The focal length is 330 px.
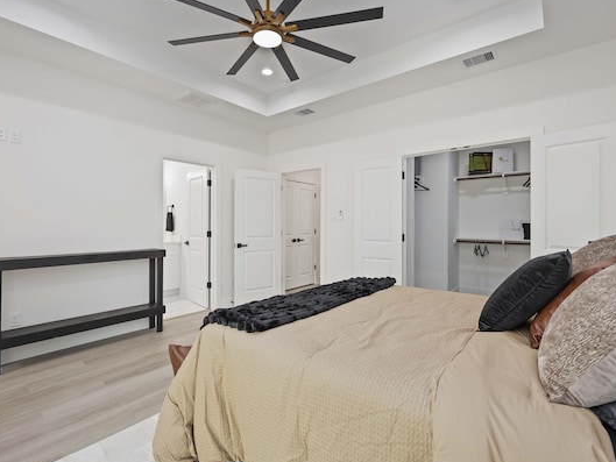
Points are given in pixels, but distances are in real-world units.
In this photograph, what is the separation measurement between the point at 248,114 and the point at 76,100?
6.74 ft

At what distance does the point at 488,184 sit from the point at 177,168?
509 cm

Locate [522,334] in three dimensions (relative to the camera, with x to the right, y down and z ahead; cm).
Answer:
(96, 47, 156)

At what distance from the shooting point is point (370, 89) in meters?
3.83

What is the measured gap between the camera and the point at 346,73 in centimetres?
385

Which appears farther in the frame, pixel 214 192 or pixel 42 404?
pixel 214 192

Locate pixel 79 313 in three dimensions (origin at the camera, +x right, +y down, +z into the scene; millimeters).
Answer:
(-2405, 867, 3406)

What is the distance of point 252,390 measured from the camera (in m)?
1.40

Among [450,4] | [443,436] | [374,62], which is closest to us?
[443,436]

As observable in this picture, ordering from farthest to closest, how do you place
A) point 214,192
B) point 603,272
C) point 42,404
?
1. point 214,192
2. point 42,404
3. point 603,272

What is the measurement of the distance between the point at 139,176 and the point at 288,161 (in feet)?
7.50

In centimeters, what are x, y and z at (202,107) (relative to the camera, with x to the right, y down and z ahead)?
(-142, -165, 434)

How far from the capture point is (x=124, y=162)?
376cm

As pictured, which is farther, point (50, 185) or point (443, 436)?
point (50, 185)

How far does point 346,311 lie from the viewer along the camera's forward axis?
1996 millimetres

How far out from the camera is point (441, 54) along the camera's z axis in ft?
10.4

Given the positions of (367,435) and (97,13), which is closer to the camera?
(367,435)

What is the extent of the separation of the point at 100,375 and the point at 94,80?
3008mm

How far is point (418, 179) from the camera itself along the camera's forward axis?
18.1ft

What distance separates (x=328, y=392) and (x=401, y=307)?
106cm

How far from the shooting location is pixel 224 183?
4919mm

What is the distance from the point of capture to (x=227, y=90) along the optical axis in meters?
4.10

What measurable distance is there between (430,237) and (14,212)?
5.29m
